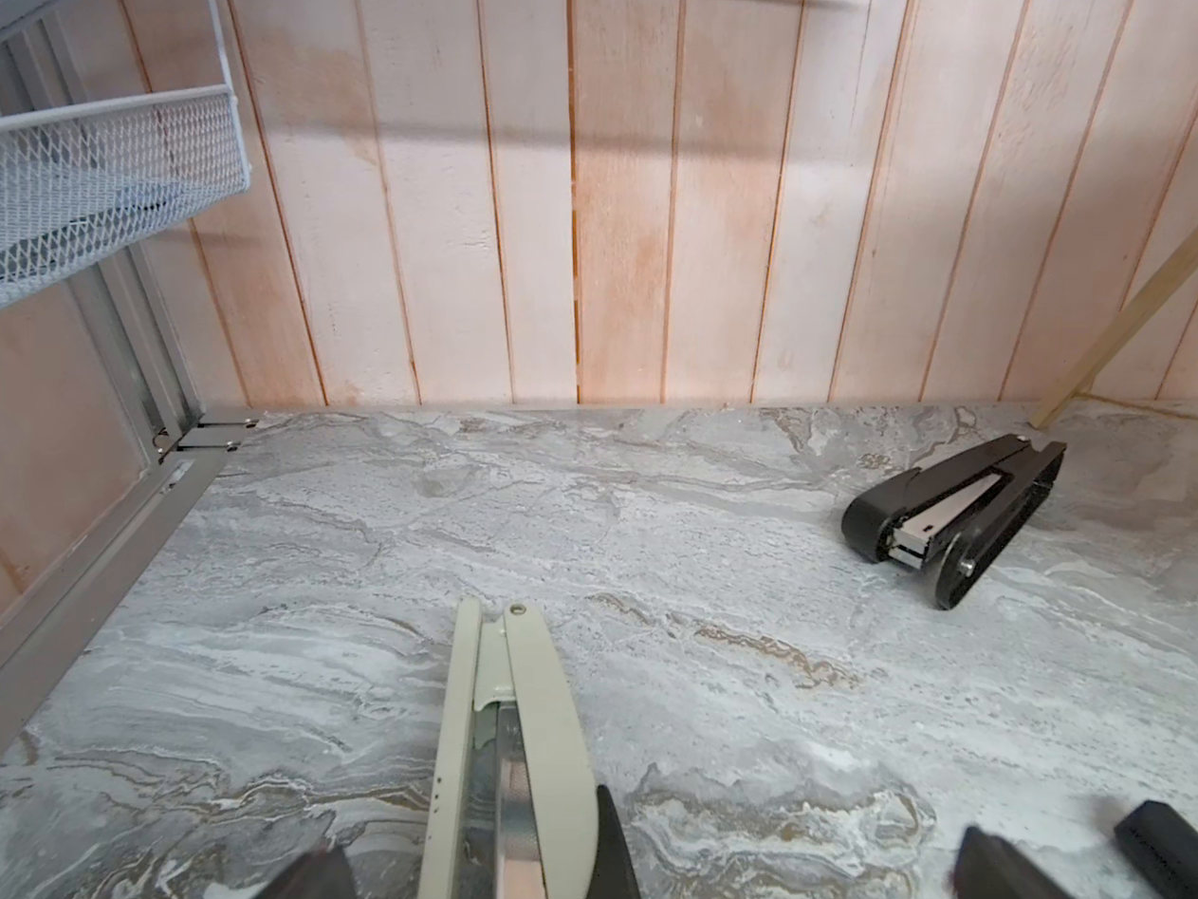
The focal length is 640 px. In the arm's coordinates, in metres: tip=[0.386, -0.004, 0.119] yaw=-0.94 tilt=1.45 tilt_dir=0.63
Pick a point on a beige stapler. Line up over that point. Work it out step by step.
Beige stapler: at (515, 810)
Spot straight below the gripper: below the picture
Error right in the picture ≈ -0.040 m
Error up in the picture ≈ 0.062 m
Picture right, in the arm's axes = (cos(yaw), sin(yaw)) = (cos(-0.94), sin(-0.94)) = (0.590, -0.808)
Picture up, in the arm's axes = (-sin(yaw), cos(yaw)) = (0.808, 0.590)
Move = error right × picture right + error up × picture up = -0.040 × (0.590, -0.808) + 0.062 × (0.808, 0.590) = (0.026, 0.069) m
Target = tip + move = (0.386, -0.004) + (0.026, 0.069) = (0.412, 0.065) m
Distance to move = √(0.026² + 0.069²) = 0.074 m
Lined up to begin with (within 0.02 m)? 0.074 ≥ 0.02, so no
